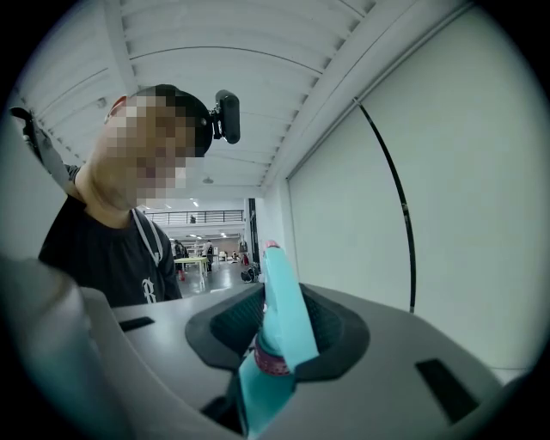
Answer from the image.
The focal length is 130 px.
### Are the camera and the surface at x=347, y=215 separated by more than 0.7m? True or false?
True.

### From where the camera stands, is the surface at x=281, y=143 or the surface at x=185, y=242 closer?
The surface at x=281, y=143.

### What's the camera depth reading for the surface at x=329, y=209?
About 1.5m.

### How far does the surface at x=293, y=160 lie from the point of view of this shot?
About 2.0m.

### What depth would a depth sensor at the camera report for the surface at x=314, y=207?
About 1.7m.

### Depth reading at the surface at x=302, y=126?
About 1.4m.

